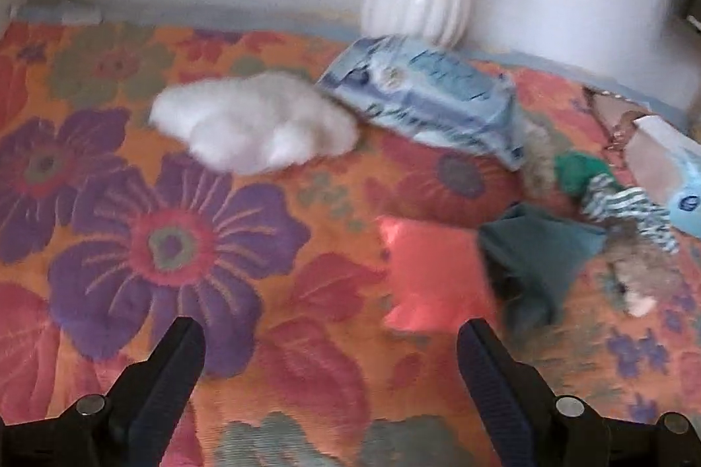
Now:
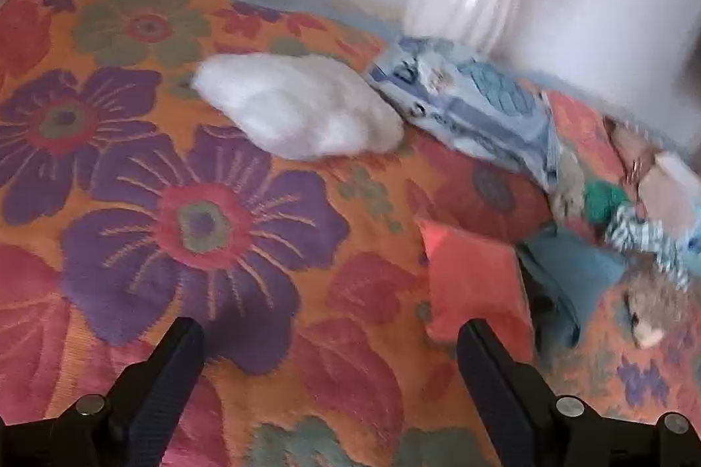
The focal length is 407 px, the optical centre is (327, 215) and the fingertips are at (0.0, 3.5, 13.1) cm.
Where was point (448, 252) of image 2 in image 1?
[406, 244]
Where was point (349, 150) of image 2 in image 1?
[297, 160]
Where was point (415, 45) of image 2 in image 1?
[370, 46]
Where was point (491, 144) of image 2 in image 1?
[452, 132]
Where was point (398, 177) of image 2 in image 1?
[358, 177]
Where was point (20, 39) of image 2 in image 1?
out of view
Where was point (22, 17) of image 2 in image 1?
[0, 72]
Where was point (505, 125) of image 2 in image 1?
[463, 111]
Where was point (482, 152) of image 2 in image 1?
[444, 140]
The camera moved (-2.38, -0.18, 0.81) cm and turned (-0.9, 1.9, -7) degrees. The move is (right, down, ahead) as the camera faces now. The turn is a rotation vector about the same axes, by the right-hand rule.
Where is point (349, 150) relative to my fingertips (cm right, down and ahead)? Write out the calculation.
In image 1: (297, 160)
Lens distortion: small
Without the rotation = (297, 160) rotated by (0.9, -1.9, 7) degrees = (291, 149)
Parallax in x = 291 - 349 = -58 px
Pixels from centre = 291 - 327 = -36 px
Depth = (focal length · move right - pixels from centre · move ahead) / parallax = (407 · (-2.38) - (-36) · 0.81) / (-58) = (-968.66 - (-29.16)) / (-58) = -939.5 / (-58) = 16.2 cm
Right of the camera = (x - centre x) · depth / focal length = (349 - 327) · 16.2 / 407 = 0.9 cm
Down from the camera = (y - centre y) · depth / focal length = (150 - 215) · 16.2 / 407 = -2.6 cm
Offset = (right, down, depth) - fingertips = (0.9, -2.6, 16.2) - (0.0, 3.5, 13.1) = (0.9, -6.1, 3.1) cm
Would the fingertips close on that exact spot? no
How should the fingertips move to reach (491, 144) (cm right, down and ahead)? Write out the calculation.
In image 1: (452, 132)
Lens distortion: too large to triangulate
Depth by eye ≈ 22.0 cm
Right of the camera ≈ 9.5 cm
Down from the camera ≈ -4.1 cm
Offset = (right, down, depth) - fingertips = (9.5, -4.1, 22.0) - (0.0, 3.5, 13.1) = (9.5, -7.6, 8.9) cm
Would the fingertips close on that exact spot? no
